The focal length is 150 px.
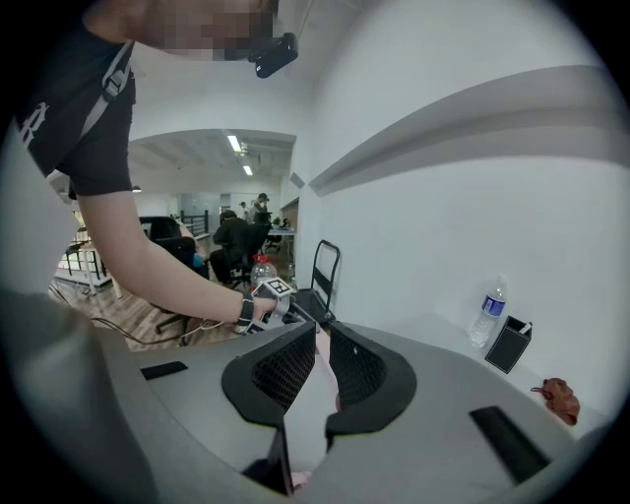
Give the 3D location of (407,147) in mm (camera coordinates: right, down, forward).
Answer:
(408, -493, 560)

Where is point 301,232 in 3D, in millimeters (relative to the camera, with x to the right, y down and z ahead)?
(-239, -235, 1856)

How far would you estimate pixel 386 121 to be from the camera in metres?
0.479

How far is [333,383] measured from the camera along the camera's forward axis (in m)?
0.244

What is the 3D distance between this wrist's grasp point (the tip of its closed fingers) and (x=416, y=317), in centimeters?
65.3

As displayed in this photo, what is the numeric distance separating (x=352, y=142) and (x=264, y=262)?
3.999 feet

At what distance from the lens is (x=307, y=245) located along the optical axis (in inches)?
73.82

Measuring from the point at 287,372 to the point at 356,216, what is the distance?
1.033m

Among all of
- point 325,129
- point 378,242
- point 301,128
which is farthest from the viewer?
point 301,128

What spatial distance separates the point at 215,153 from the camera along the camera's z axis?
3.286 meters

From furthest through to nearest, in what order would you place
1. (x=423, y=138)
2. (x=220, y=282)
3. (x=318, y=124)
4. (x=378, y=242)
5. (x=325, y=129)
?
(x=220, y=282) > (x=318, y=124) > (x=325, y=129) > (x=378, y=242) > (x=423, y=138)

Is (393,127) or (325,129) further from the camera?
(325,129)

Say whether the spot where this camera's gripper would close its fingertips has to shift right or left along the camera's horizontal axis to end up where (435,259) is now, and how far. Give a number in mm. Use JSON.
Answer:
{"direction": "right", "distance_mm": 451}

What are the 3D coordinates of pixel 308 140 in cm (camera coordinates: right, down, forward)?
(-15.1, -139.1, 160.5)

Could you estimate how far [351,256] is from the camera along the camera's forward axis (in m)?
1.078

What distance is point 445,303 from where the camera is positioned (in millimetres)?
441

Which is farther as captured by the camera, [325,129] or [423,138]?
[325,129]

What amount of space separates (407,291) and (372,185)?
2.081 feet

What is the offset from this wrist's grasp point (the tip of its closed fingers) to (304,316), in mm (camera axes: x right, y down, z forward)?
(-34, 114, 256)

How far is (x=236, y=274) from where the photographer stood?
6.564ft

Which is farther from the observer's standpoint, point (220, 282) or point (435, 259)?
point (220, 282)

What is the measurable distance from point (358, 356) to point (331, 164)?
1.197 m

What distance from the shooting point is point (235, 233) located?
67.78 inches

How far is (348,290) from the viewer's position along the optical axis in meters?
1.114

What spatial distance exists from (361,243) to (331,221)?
0.540m

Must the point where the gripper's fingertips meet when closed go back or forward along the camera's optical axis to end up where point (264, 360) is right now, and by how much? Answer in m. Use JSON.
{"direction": "back", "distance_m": 0.046}

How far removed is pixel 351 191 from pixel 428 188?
0.626 m
